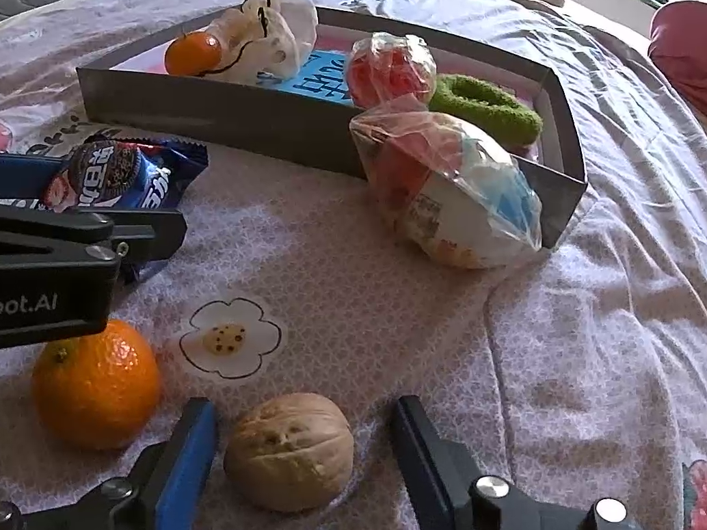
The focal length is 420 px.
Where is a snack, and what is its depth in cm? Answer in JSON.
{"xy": [289, 451], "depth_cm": 9.3}
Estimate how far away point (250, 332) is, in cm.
13.6
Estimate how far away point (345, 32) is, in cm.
33.9
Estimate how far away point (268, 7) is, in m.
0.231
